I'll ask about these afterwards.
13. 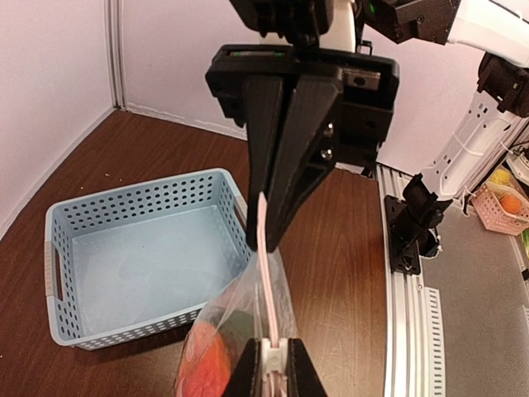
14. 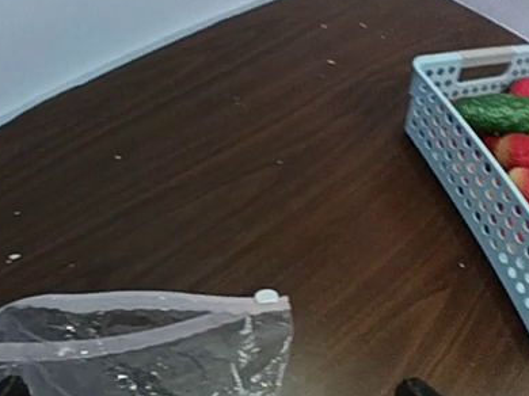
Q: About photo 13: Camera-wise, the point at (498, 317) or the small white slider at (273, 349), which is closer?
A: small white slider at (273, 349)
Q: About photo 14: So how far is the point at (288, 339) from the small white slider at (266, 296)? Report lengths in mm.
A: 37
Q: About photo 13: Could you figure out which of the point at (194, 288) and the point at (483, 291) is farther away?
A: point at (483, 291)
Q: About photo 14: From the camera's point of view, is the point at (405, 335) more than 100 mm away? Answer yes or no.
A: yes
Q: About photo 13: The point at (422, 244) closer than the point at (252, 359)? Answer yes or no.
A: no
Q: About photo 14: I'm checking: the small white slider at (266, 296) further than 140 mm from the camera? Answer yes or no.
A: yes
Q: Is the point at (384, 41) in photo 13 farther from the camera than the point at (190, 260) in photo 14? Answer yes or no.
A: yes
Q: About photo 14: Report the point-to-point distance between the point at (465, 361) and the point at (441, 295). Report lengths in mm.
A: 59
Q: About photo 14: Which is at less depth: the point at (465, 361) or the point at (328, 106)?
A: point at (465, 361)
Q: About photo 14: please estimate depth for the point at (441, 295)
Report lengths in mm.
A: 350
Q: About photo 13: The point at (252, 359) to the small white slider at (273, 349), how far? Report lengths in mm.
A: 12
